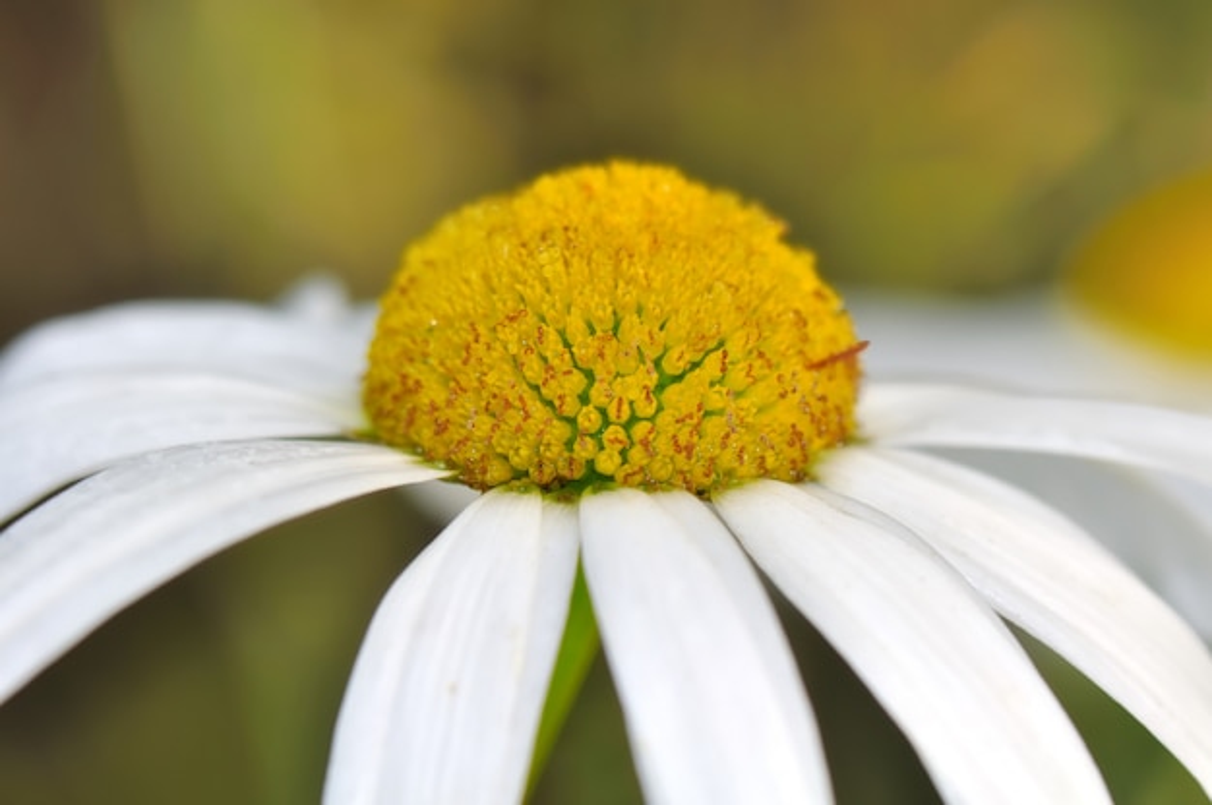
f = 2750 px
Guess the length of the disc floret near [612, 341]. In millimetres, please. 16mm.
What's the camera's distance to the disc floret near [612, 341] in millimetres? 90mm.
